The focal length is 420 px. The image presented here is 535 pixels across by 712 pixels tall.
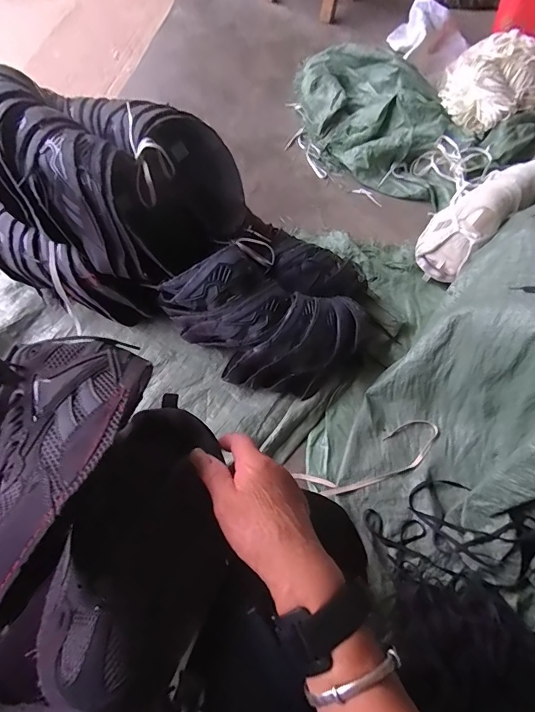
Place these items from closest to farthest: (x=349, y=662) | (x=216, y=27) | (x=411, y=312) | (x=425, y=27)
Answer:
(x=349, y=662), (x=411, y=312), (x=425, y=27), (x=216, y=27)

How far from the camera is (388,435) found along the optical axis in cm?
86.2

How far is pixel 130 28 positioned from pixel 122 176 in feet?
4.191

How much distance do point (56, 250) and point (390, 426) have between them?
0.743 m

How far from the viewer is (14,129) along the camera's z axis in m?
0.661

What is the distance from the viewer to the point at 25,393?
311mm

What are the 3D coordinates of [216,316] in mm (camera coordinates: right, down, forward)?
(-95, -74, 786)

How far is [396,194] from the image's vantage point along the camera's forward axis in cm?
122.9

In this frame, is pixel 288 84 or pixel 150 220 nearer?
pixel 150 220

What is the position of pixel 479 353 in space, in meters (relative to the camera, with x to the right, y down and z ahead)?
(0.391, -0.006, 0.777)

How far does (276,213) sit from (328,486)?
0.735 metres

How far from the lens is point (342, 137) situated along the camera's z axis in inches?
49.36

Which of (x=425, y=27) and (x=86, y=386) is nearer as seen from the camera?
(x=86, y=386)

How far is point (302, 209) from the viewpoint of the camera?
1178mm

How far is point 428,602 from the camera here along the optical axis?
68.2cm

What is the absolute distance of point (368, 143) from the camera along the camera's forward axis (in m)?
1.205

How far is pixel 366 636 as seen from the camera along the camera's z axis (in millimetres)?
264

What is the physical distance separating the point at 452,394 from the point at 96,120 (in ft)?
2.846

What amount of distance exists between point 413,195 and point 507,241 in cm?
47.5

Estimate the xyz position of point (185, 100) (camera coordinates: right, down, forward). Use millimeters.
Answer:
(-259, -812, 1336)

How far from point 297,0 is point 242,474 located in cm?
230.9

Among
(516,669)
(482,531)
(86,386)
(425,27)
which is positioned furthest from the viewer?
(425,27)
